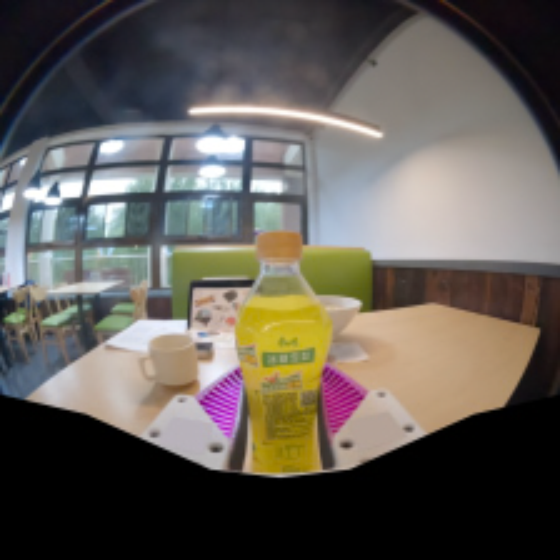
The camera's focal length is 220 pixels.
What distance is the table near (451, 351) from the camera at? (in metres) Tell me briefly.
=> The camera sees the table near (451, 351) at a depth of 0.38 m.
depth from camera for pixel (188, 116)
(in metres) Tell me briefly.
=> The z-distance from the camera to pixel (188, 116) is 2.43 m.
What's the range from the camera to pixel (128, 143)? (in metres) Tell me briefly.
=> Measured from the camera, pixel (128, 143) is 2.38 m away.
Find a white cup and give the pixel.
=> (171, 356)
